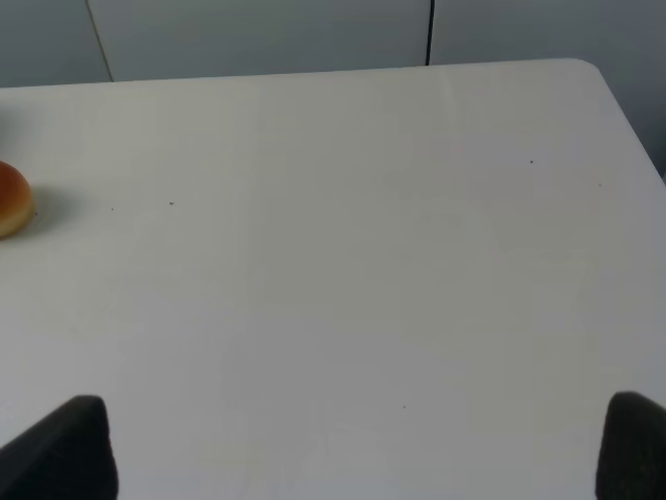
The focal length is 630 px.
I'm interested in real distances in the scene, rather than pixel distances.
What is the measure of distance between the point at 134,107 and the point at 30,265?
0.22 metres

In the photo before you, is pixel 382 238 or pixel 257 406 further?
pixel 382 238

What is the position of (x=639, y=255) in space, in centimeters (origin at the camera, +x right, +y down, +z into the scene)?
(23.1, 0.4, 48.7)

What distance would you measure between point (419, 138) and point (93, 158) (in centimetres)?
30.1

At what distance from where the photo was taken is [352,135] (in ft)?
1.96

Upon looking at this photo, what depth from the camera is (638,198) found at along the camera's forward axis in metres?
0.53

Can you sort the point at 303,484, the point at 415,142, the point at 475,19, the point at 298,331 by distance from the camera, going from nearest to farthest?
the point at 303,484, the point at 298,331, the point at 415,142, the point at 475,19

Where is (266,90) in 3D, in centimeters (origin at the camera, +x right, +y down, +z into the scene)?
(-7.1, -16.6, 65.6)

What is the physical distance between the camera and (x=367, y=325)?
44.3cm

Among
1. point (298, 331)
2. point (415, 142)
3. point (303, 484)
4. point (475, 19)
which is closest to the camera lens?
point (303, 484)

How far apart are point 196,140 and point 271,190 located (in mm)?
107

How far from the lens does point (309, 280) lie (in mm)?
471

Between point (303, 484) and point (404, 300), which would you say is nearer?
point (303, 484)

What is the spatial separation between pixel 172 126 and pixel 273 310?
25.5 cm

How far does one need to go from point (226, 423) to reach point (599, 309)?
0.27 meters

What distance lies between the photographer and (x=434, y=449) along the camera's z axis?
1.252ft

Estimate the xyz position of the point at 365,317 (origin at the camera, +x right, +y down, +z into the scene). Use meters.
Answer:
(0.022, 0.047, 0.448)

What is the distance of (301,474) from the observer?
1.222 feet

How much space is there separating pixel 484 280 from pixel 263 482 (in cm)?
21.3

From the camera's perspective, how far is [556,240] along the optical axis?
19.61 inches

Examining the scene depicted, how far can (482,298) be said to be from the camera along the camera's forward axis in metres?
0.46

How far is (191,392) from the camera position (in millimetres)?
410

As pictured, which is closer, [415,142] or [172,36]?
[415,142]
